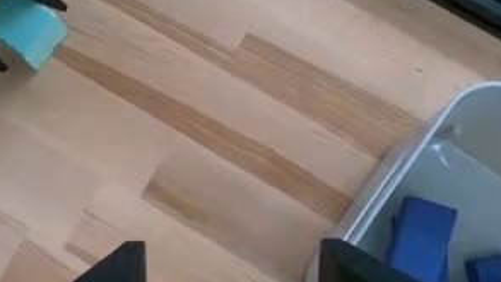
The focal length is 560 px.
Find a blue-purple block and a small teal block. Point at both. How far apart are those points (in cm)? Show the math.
Blue-purple block: at (424, 217), depth ≈ 28.4 cm
Small teal block: at (23, 21), depth ≈ 29.6 cm
Difference across the image ≈ 23.5 cm
Depth difference = 29.6 − 28.4 = 1.2 cm
Total distance = √(difference across the image² + depth difference²) = √(23.5² + 1.2²) = 23.5 cm
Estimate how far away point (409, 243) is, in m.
0.28
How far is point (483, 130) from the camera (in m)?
0.28
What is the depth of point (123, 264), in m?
0.09
